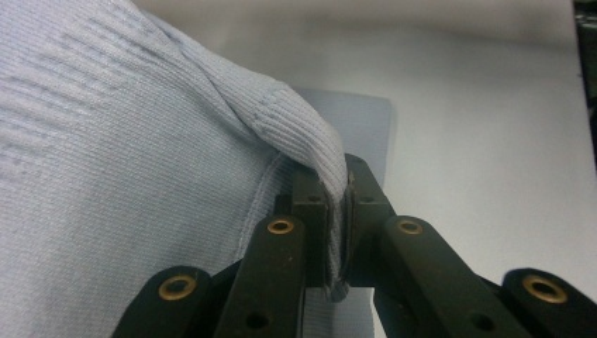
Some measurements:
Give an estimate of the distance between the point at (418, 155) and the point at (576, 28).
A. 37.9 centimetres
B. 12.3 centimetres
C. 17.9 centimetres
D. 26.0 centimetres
B

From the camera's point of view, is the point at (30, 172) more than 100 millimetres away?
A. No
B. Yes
B

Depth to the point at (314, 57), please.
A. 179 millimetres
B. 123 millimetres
A

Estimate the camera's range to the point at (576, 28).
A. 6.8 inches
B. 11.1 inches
A

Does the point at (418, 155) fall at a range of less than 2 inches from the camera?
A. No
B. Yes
A

